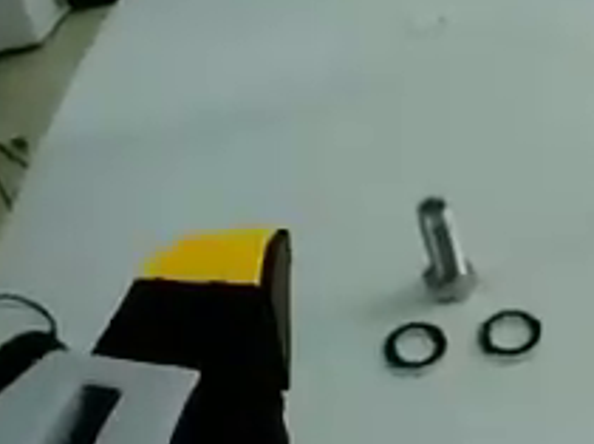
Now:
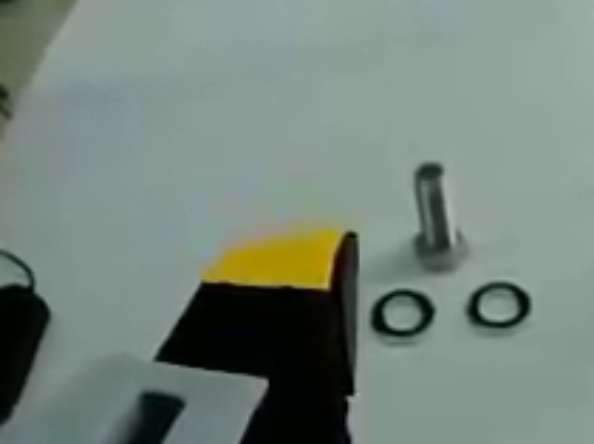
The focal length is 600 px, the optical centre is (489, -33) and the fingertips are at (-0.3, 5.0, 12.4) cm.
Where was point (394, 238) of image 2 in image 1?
[406, 274]
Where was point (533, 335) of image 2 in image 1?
[544, 360]
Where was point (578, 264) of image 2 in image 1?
[589, 288]
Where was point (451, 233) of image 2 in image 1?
[459, 264]
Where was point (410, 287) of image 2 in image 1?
[422, 319]
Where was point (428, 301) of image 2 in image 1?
[440, 332]
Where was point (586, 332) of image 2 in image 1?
out of view
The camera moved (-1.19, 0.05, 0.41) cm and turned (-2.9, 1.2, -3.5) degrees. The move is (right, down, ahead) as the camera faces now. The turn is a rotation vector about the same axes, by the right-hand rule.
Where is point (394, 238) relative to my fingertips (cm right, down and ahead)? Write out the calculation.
Same point in image 1: (406, 274)
Lens distortion: too large to triangulate
Estimated depth ≈ 33.8 cm
Right of the camera ≈ -5.8 cm
Down from the camera ≈ 16.7 cm
From the fingertips = (right, down, depth) - fingertips = (-5.8, 16.7, 33.8) - (-0.3, 5.0, 12.4) = (-5.5, 11.7, 21.4) cm
Is that point where the fingertips would close? no
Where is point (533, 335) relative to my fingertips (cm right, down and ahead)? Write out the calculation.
Same point in image 1: (544, 360)
Lens distortion: large, but it mostly cancels out here
With the camera's turn undone = (544, 360) rotated by (2.9, -1.2, 3.5) degrees = (507, 320)
Shift in x = 507 - 533 = -26 px
Pixels from centre = 507 - 489 = 18 px
Depth = (focal length × move right - pixels from centre × move ahead) / shift = (600 × (-1.19) - 18 × 0.41) / (-26) = (-714 - 7.38) / (-26) = -721.38 / (-26) = 27.7 cm
Right of the camera ≈ 2.3 cm
Down from the camera ≈ 19.7 cm
From the fingertips = (right, down, depth) - fingertips = (2.3, 19.7, 27.7) - (-0.3, 5.0, 12.4) = (2.6, 14.7, 15.3) cm
Is that point where the fingertips would close? no
